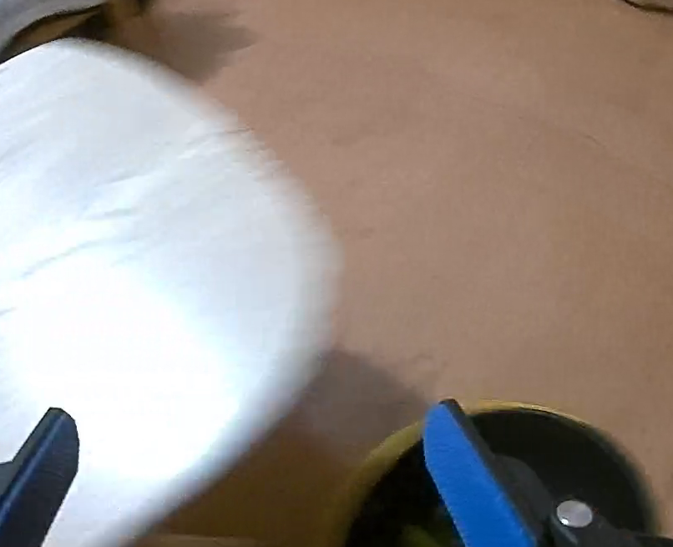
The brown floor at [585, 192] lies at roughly 30.5 in from the camera.
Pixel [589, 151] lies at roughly 32.6 in from the camera.
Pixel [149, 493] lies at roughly 6.1 in from the camera.
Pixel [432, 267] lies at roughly 28.9 in from the camera.
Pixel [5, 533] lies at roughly 2.6 in from the camera.
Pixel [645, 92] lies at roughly 35.9 in from the camera.
